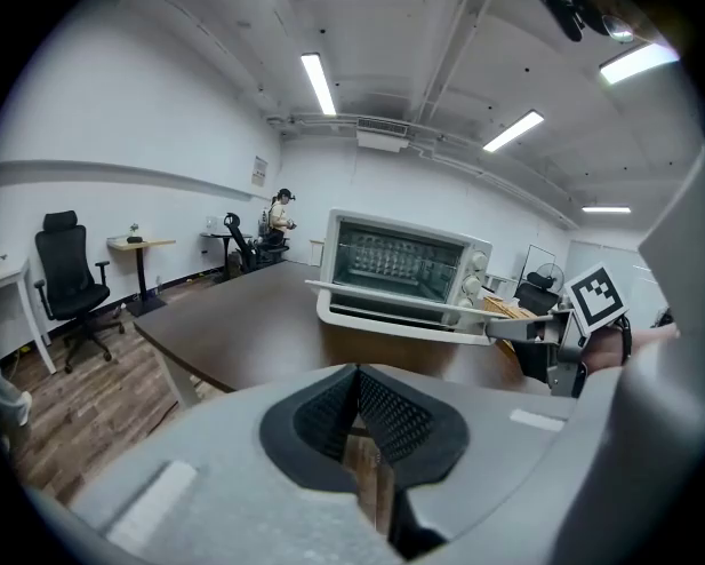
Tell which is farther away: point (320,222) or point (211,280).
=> point (320,222)
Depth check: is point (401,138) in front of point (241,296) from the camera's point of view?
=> no
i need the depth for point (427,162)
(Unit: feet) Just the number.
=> 10.5
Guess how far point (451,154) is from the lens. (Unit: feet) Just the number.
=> 9.5
